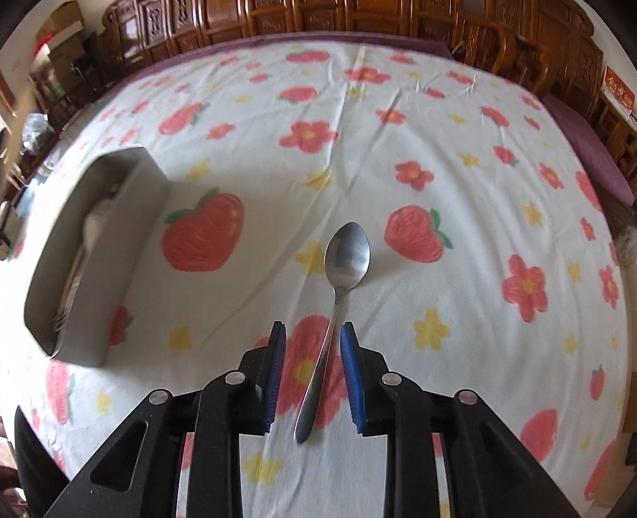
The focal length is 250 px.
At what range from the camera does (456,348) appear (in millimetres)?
142

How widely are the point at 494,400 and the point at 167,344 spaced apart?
0.773 feet

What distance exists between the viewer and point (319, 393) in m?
0.137

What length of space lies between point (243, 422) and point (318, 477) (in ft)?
0.337

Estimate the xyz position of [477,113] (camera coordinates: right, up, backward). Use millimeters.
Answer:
(218, 200, -255)

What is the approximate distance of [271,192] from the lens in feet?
0.674

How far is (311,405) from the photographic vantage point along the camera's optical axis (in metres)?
0.134

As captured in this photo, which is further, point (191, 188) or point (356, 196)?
point (191, 188)

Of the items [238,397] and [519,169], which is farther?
[519,169]

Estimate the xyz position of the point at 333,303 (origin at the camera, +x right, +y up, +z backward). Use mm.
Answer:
(10, -29, -161)

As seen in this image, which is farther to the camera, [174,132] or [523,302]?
[174,132]

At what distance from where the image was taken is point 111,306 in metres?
0.157

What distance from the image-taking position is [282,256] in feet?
0.586

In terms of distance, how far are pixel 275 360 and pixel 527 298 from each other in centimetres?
19.2

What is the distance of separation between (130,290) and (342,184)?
0.672ft

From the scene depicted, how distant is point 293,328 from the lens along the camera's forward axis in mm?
156

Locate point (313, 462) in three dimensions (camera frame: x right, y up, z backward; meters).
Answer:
(-0.002, -0.122, -0.118)

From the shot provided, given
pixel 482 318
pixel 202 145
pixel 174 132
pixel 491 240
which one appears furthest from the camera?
pixel 174 132

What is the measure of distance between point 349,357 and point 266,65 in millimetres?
466

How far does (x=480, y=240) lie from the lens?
0.174 metres

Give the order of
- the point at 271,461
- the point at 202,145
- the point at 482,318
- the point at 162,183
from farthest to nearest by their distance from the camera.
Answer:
the point at 202,145 > the point at 162,183 > the point at 482,318 > the point at 271,461

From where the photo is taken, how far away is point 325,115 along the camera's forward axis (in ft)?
0.824

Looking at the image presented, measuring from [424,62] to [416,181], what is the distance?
0.346 meters
